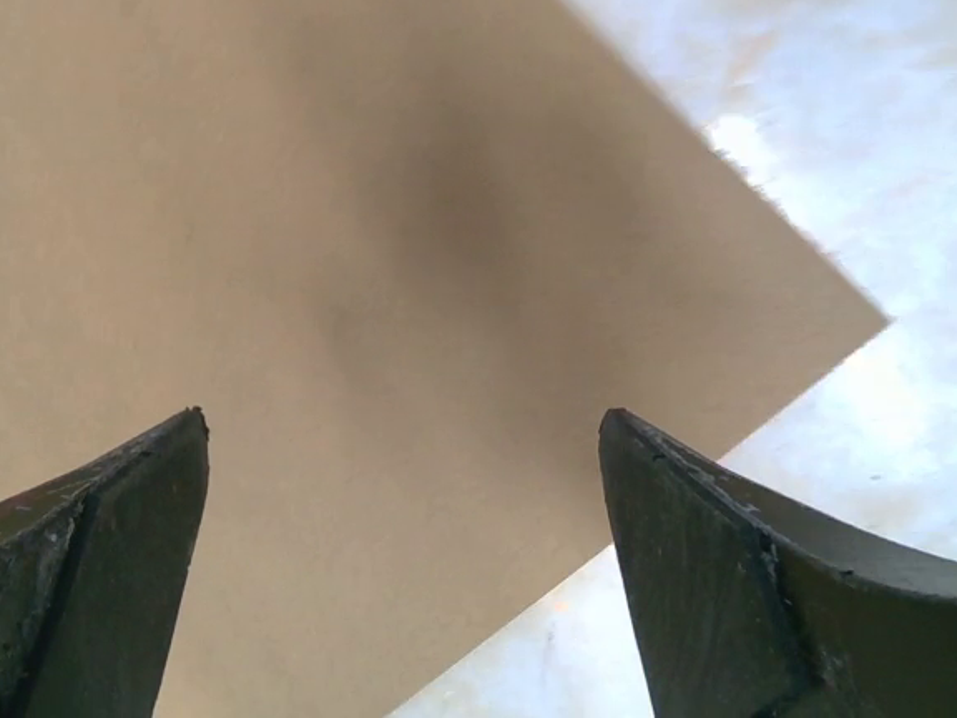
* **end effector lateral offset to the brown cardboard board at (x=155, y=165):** Left: 7.3 cm
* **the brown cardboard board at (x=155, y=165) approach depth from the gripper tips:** 8.9 cm
